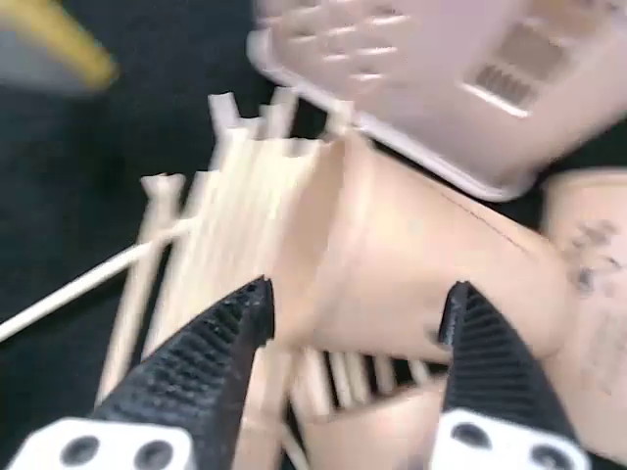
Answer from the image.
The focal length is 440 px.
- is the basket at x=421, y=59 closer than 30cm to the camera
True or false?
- true
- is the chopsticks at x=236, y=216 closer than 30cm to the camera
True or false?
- true
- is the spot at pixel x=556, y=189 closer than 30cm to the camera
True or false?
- true
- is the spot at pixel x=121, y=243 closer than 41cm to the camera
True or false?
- true
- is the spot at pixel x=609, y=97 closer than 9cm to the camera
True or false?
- false
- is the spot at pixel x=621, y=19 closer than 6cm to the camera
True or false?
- false
